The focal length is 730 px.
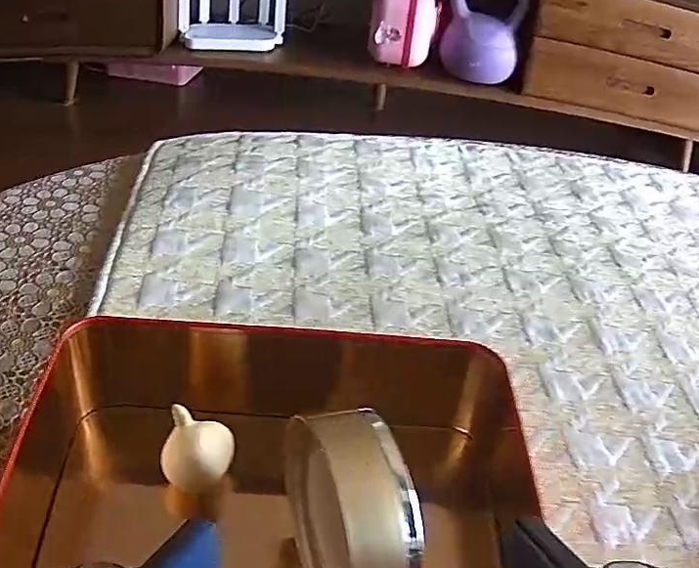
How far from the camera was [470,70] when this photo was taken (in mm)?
1613

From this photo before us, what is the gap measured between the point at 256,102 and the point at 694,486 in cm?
163.8

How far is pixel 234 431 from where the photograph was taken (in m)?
0.315

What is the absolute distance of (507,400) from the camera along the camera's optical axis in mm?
280

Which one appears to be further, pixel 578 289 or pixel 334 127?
pixel 334 127

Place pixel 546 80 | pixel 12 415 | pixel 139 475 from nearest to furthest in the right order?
pixel 139 475
pixel 12 415
pixel 546 80

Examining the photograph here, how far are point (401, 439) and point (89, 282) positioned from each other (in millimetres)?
215

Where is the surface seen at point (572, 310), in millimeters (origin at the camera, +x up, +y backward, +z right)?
(-15, -431, 135)

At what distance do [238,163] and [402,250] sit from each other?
0.137 m

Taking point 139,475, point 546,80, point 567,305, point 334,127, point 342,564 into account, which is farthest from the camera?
point 334,127

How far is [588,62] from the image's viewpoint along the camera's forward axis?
1.560 meters

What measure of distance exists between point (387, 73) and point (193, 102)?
0.504 meters

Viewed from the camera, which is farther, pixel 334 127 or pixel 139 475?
pixel 334 127

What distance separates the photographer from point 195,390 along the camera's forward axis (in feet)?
1.022

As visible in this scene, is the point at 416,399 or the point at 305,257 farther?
the point at 305,257

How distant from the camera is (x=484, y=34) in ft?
5.155

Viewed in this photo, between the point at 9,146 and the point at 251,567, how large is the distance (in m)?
1.566

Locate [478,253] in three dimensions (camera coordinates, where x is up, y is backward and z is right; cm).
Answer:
(2.0, -46.9, 8.3)

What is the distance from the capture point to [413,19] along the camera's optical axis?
157.4 cm

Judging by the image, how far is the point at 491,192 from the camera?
1.768 feet

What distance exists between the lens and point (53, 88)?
181.1 centimetres

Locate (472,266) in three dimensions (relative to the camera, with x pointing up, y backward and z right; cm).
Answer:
(1.2, -45.7, 7.7)

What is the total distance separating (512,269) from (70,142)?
4.577 ft
